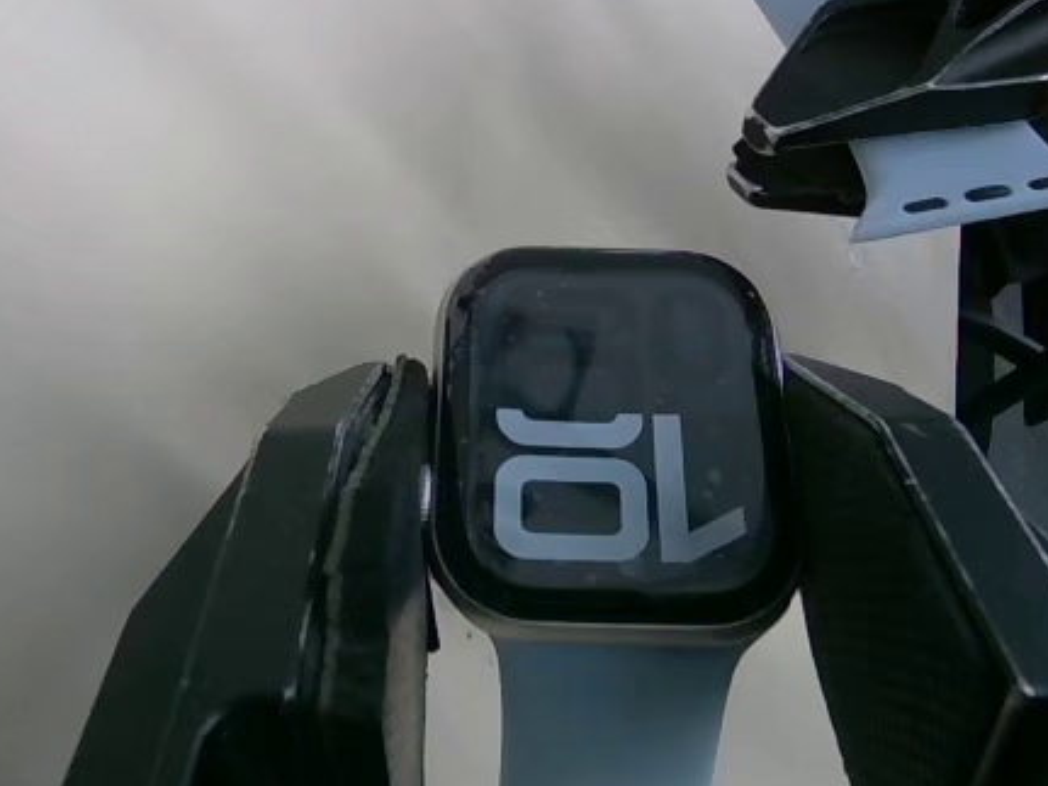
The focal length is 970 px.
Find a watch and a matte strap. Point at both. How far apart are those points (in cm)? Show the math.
Watch: at (611, 531), depth ≈ 8.5 cm
Matte strap: at (611, 728), depth ≈ 8.7 cm
Offset in the image plane ≈ 1.8 cm
Depth offset = 8.7 - 8.5 = 0.2 cm
Total distance = √(offset in the image plane² + depth offset²) = √(1.8² + 0.2²) = 1.8 cm
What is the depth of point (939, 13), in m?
0.109
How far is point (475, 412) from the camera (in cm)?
9.0
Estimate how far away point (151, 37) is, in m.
0.143
